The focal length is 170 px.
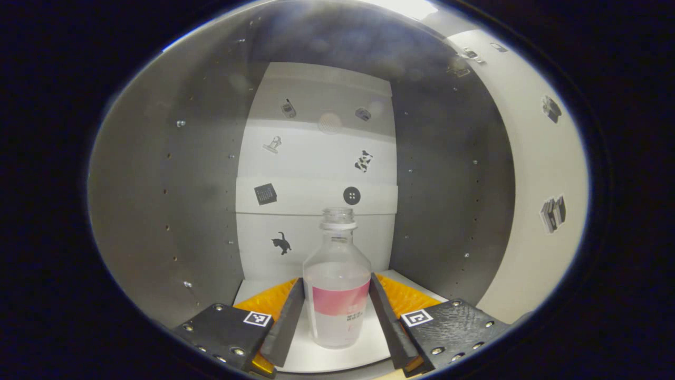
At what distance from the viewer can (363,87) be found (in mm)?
385

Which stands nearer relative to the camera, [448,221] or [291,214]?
[448,221]

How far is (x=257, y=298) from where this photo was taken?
0.298ft

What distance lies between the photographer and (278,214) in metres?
0.326

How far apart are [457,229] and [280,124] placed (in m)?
0.415

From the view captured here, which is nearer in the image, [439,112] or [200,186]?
[200,186]

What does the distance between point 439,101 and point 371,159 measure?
0.223 metres

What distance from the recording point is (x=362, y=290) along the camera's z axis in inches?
4.59

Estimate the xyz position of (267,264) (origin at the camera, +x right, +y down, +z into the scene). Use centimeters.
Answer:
(-15.2, 17.9, 31.8)

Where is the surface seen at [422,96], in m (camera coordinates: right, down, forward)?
(0.197, -0.252, 0.292)

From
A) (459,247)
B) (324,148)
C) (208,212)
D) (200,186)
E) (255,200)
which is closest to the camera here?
(200,186)

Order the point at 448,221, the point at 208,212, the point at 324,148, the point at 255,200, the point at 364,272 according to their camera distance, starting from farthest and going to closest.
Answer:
the point at 324,148
the point at 255,200
the point at 448,221
the point at 208,212
the point at 364,272

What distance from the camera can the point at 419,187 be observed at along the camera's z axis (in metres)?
0.327

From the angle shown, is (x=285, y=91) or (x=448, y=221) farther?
(x=285, y=91)

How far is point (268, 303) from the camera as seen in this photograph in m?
0.087

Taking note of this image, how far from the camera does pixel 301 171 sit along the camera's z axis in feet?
1.116

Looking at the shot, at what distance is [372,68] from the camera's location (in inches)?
13.79

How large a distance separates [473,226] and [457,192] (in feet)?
0.233

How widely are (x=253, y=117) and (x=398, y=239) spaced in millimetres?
470

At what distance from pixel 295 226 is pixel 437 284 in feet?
1.051

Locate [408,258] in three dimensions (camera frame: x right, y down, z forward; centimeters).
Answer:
(16.5, 17.2, 33.6)

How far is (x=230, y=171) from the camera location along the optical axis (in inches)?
10.14

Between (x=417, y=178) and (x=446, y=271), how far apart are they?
22.6 centimetres
